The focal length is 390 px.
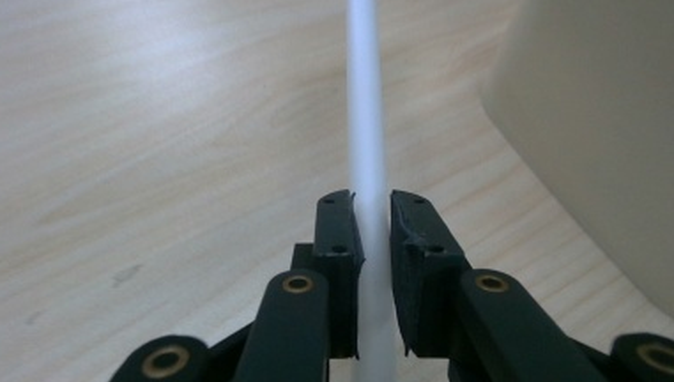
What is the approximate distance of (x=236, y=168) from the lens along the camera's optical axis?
163 millimetres

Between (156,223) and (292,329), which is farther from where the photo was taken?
(156,223)

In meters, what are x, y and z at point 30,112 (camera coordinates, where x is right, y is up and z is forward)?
(-0.139, 0.036, 0.175)

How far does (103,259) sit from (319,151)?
0.09m

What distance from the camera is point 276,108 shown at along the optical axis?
17.9cm

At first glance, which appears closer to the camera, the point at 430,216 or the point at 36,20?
the point at 430,216

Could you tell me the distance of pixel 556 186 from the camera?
158mm

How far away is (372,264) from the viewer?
3.83 inches

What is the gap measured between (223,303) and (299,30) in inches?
5.60

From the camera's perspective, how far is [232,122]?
0.572 feet

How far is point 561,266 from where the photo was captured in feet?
0.48

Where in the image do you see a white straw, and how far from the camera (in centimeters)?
[367, 119], 12.1 centimeters

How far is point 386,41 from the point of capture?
201 mm

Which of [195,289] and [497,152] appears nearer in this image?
[195,289]

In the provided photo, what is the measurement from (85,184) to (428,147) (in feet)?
0.48

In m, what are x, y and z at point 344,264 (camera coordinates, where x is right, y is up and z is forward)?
(0.001, -0.015, 0.077)

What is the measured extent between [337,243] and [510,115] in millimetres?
122

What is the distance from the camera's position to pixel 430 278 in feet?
0.25
